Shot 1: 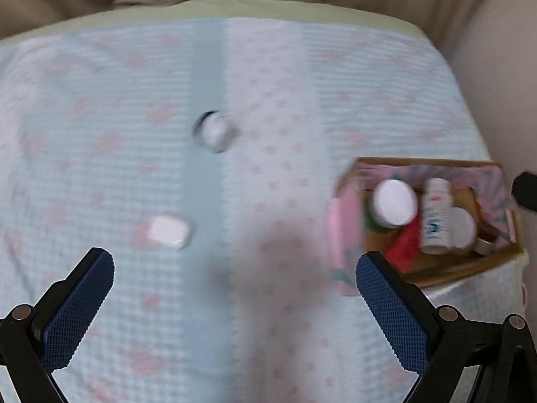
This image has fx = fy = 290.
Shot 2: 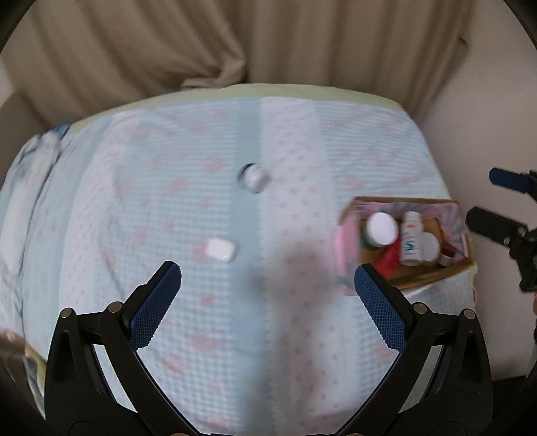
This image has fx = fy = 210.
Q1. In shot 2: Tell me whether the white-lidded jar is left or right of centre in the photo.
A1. Right

